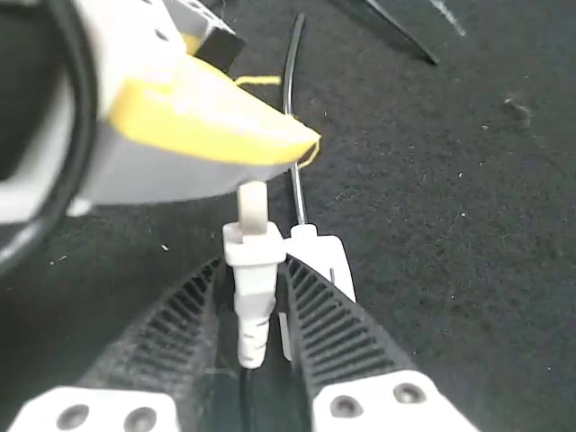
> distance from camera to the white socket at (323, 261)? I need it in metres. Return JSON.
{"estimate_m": 0.175}
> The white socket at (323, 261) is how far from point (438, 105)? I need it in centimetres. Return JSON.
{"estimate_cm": 13.2}
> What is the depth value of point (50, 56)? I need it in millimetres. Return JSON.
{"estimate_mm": 50}
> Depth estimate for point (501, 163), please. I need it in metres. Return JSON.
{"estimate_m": 0.239}
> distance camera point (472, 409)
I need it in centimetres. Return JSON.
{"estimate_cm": 18.5}
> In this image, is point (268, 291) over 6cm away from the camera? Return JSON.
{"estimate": true}
